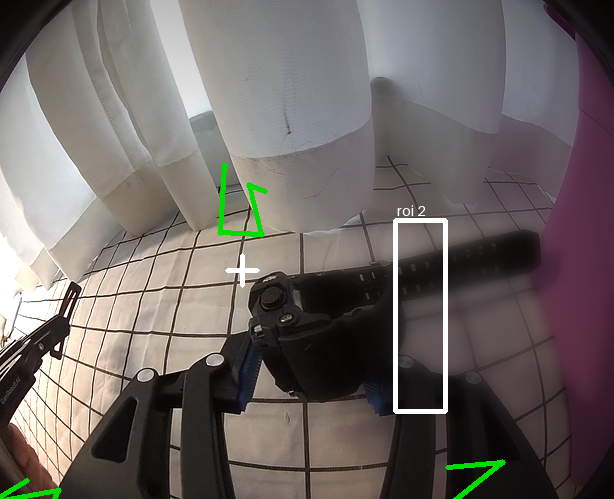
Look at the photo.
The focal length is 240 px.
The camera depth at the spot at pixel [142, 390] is 5.7 centimeters.
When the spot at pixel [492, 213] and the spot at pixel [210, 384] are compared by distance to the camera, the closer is the spot at pixel [210, 384].
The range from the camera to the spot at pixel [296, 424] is 15.6 centimeters.
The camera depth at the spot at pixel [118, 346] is 22.7 centimeters.
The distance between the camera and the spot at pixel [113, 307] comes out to 27.4 centimeters.
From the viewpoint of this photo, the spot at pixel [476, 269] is 10.9 centimeters away.
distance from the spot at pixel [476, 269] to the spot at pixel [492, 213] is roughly 23.4 centimeters
